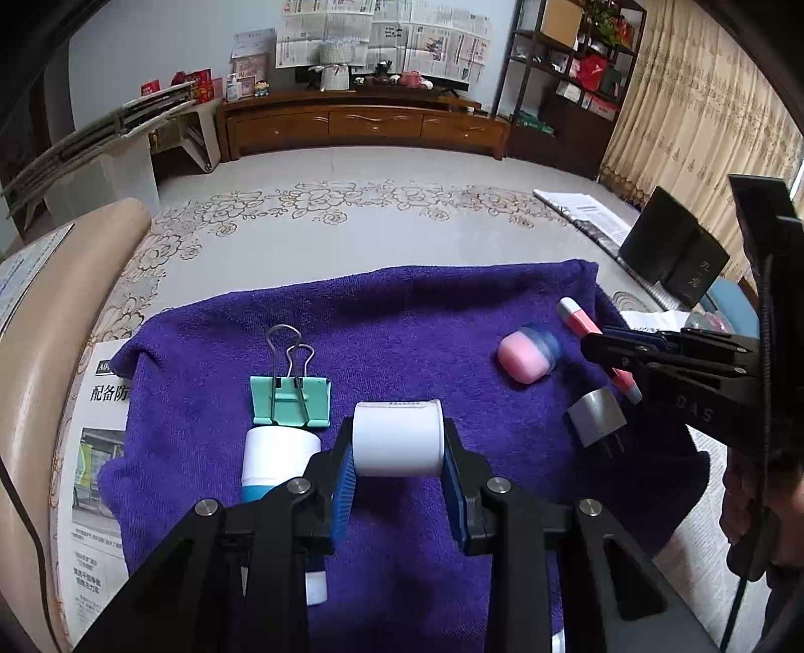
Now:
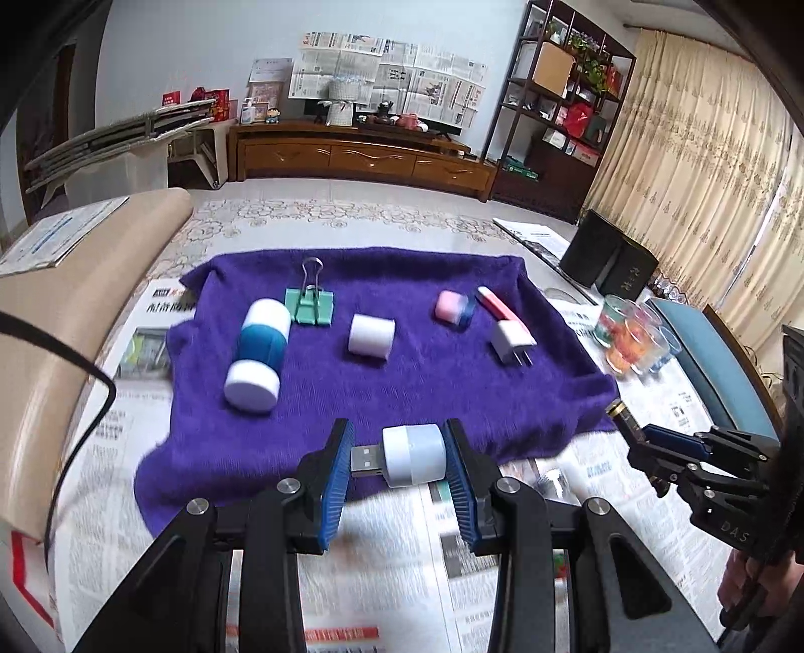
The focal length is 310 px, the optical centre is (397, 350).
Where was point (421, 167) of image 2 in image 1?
[430, 126]
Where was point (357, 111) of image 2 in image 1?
[353, 73]
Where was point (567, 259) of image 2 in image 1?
[630, 249]
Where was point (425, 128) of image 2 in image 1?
[429, 86]
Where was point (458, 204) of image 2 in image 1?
[473, 164]
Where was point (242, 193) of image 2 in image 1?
[236, 174]
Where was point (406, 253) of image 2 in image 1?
[440, 275]
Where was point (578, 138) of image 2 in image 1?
[593, 91]
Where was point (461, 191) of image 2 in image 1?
[474, 149]
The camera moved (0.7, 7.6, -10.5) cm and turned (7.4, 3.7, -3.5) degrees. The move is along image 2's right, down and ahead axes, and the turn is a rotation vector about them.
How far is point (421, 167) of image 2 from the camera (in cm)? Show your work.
Match in image 1: (430, 126)
Lens distortion: too large to triangulate
Depth ≈ 177.2 cm
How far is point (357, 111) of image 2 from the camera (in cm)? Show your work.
Match in image 1: (353, 73)
Lens distortion: too large to triangulate
Depth ≈ 152.4 cm
